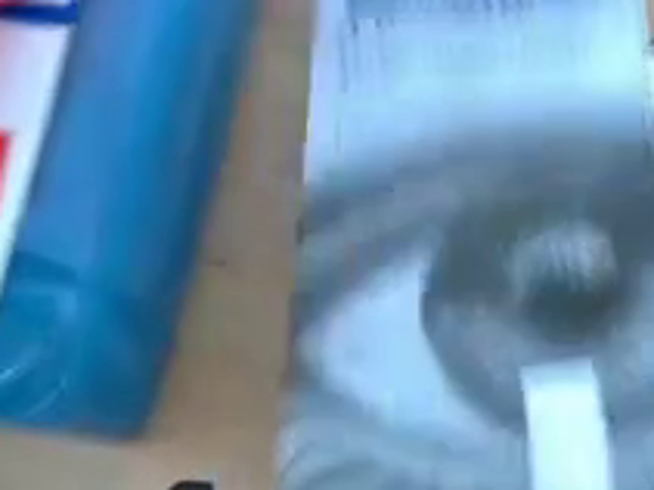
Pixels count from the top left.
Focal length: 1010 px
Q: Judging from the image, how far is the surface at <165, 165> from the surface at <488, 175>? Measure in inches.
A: 2in
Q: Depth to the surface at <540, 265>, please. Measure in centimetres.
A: 14cm
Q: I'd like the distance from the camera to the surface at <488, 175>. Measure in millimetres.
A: 151mm
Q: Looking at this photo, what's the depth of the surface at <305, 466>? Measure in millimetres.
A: 138mm
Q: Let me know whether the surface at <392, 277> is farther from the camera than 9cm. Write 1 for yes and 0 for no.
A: 1
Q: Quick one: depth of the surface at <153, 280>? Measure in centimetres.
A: 17cm
